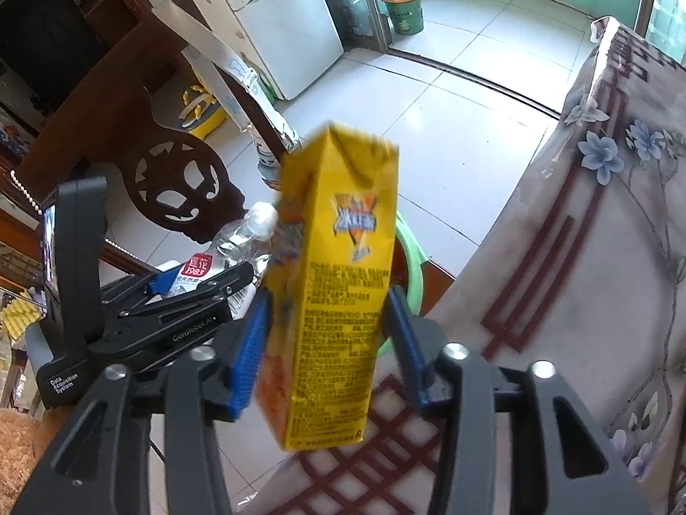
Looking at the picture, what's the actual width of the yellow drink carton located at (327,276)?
Something like 48mm.
